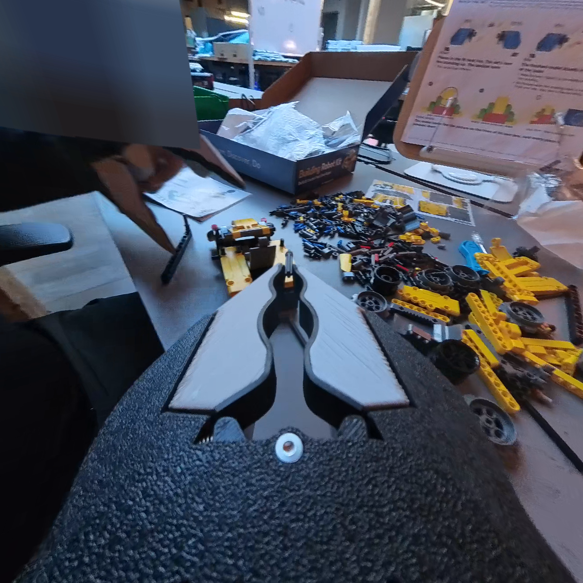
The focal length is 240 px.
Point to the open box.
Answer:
(284,158)

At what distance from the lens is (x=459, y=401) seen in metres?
0.065

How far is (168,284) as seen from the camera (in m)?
0.265

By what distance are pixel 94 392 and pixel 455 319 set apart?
1.271 feet

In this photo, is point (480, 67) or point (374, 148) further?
point (374, 148)

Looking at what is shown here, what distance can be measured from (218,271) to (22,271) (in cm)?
159.7

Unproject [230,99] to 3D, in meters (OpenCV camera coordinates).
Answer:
(-0.202, -0.635, 0.808)

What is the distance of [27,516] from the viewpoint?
16.6cm

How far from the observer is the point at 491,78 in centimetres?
42.6

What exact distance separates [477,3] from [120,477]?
73.7cm

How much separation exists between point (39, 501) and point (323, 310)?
0.826 ft

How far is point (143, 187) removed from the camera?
28.2cm

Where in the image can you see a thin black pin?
(288,261)

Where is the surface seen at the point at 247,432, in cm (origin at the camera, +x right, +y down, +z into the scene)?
(-3.0, 9.4, 16.4)

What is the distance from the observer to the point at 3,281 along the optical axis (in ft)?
2.717

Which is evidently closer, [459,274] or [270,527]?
[270,527]

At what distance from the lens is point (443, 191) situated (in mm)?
518

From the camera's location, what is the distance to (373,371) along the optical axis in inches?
2.88

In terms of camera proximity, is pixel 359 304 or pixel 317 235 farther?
pixel 317 235
